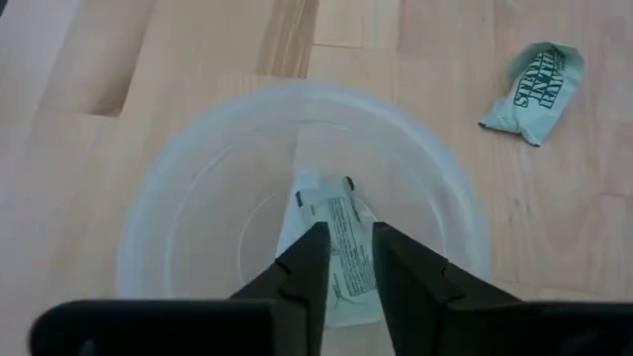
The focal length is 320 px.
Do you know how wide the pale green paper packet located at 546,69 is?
Around 2.6 centimeters

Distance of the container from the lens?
Around 15.6 centimeters

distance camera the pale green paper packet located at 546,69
Around 14.4 centimeters

